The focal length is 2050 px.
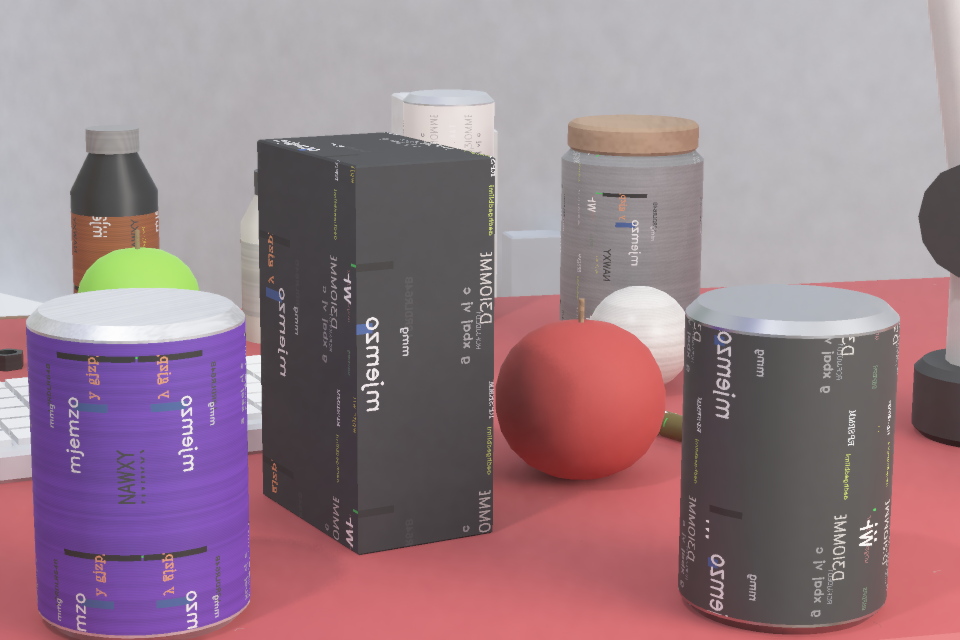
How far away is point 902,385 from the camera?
106.0cm

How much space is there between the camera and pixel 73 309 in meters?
0.695

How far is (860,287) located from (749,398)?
2.145 ft

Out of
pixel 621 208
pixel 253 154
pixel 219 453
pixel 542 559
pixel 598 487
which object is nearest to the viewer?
pixel 219 453

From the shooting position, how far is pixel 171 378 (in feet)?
2.204

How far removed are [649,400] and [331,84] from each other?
3.720 m

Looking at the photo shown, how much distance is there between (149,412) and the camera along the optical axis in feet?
2.203

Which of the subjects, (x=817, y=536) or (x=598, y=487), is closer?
(x=817, y=536)

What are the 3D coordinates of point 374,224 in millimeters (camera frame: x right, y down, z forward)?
(-39, -36, 762)

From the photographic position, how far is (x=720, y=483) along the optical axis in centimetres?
70.0

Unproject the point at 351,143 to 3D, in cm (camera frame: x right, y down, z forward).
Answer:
(-5.1, -7.1, 82.0)

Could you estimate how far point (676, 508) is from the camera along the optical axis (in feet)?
2.780

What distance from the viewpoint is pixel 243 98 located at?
4732 millimetres

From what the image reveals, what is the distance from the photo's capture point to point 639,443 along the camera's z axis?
868 mm

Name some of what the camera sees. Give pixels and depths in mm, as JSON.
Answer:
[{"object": "box", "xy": [377, 336], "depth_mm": 771}]

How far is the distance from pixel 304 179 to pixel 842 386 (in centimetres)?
23.2

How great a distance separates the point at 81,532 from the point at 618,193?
47.4cm

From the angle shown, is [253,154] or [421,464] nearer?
[421,464]
